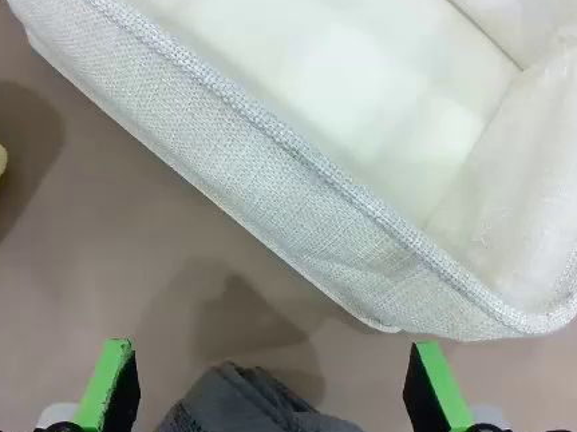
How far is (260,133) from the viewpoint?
12.9 cm

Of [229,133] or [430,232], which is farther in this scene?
[430,232]

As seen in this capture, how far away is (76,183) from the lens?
8.78 inches

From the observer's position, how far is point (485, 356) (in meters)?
0.255

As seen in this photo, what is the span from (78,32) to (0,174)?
97mm

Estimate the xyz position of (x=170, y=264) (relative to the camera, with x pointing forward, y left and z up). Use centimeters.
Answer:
(22.8, 5.7, -2.4)

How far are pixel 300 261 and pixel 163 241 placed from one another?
0.223ft

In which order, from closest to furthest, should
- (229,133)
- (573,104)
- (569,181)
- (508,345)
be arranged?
1. (229,133)
2. (569,181)
3. (573,104)
4. (508,345)

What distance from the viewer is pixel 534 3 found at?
0.249 meters

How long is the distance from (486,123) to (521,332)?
0.575ft

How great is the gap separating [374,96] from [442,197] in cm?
6.9

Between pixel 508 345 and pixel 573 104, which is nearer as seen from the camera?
pixel 573 104

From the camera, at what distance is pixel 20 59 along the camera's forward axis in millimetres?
224

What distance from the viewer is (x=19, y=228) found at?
215 millimetres

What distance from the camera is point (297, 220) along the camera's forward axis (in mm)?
166

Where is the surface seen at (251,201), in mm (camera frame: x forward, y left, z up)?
(182, 14, 6)

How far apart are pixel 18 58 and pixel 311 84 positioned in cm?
16.5

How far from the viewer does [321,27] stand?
0.260 metres

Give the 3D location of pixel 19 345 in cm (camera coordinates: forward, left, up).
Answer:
(20.9, 13.6, -6.5)

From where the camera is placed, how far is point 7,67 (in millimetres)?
223

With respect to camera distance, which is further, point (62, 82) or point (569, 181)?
point (62, 82)

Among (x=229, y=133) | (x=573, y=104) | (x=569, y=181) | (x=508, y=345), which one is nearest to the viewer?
(x=229, y=133)

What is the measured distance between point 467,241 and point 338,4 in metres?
0.156
